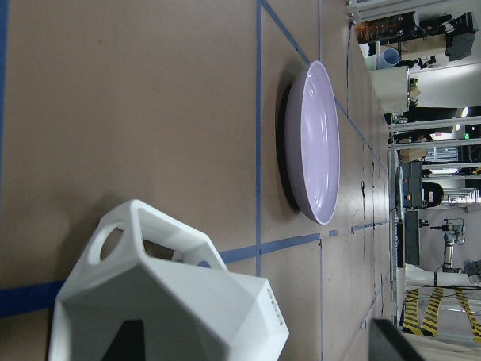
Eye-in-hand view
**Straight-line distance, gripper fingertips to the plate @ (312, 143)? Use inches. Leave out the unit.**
14.1

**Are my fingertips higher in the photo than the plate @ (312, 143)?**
no

